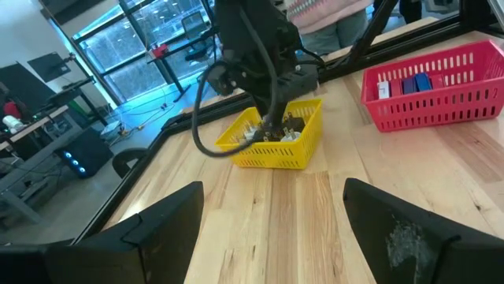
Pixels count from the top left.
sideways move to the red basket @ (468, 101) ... Right by 23.1 centimeters
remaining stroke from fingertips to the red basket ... 18.9 centimeters
